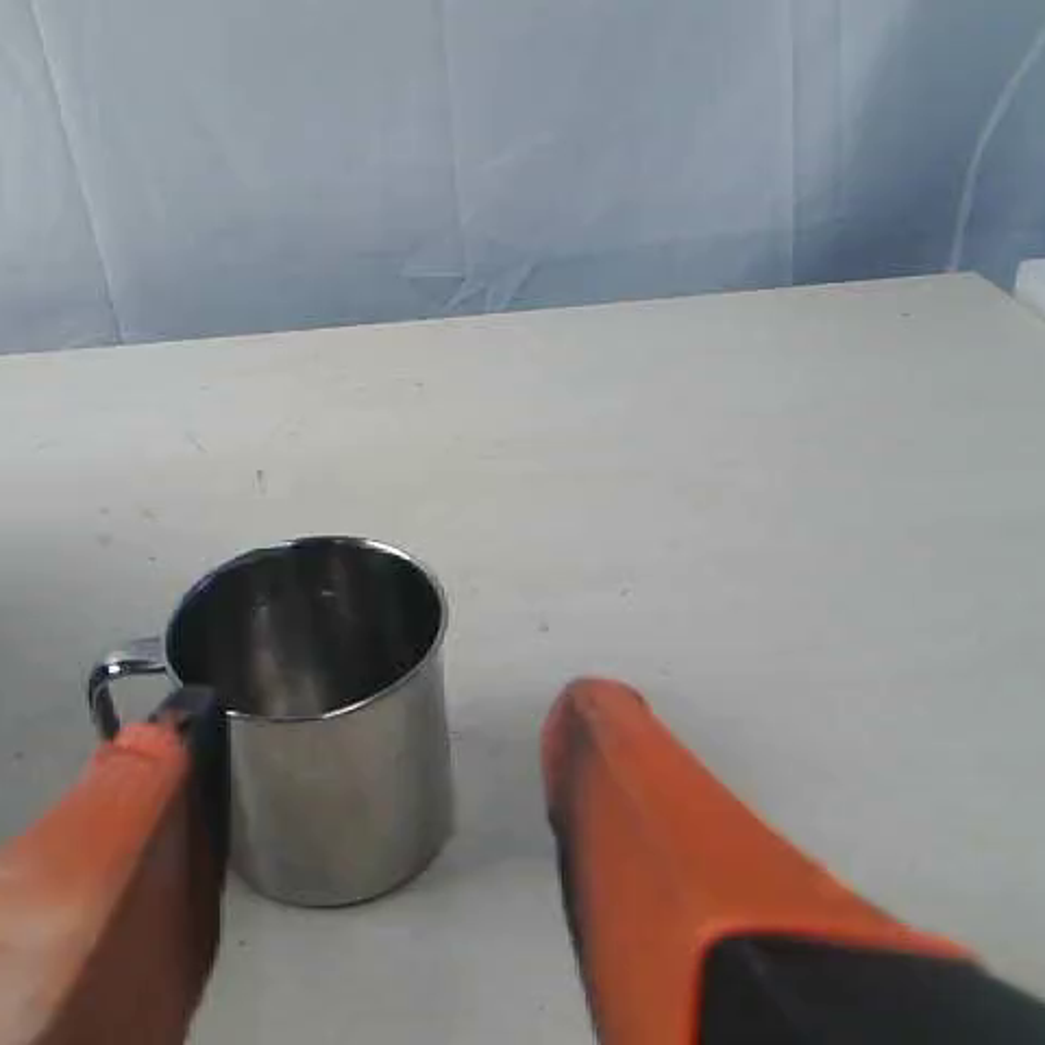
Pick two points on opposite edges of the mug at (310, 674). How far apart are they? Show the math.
True size ≈ 11.3 cm
Edges: (251, 552), (410, 881)
Apparent size = √((410 - 251)² + (881 - 552)²) = 365 px
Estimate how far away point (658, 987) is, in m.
0.082
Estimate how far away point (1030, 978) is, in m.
0.288
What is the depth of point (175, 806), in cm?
9.1
